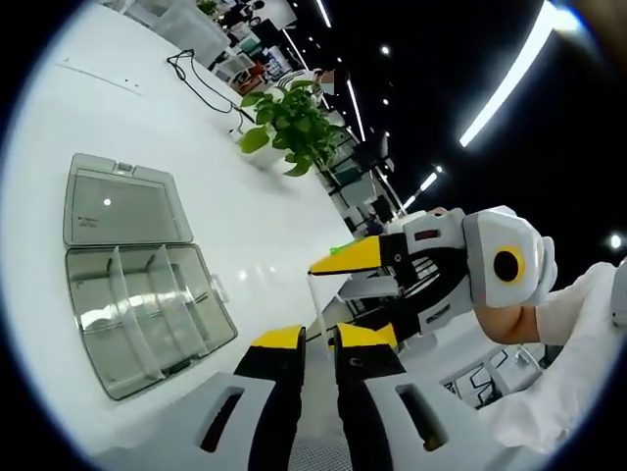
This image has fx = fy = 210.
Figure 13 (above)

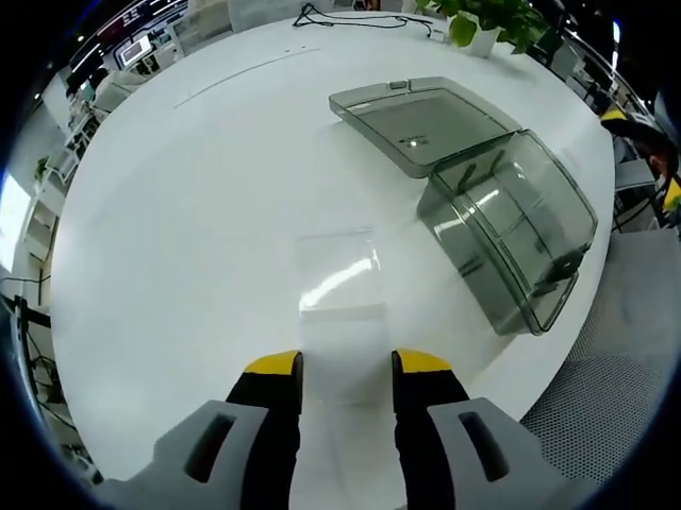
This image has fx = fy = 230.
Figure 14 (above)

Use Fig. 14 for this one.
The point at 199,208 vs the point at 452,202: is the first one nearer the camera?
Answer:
no
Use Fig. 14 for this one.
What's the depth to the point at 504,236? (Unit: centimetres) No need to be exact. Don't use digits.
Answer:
fifteen centimetres
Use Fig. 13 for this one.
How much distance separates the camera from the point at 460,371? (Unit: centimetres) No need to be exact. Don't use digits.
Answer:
eighty-six centimetres
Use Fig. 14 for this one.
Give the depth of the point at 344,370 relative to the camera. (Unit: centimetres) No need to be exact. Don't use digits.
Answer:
twelve centimetres
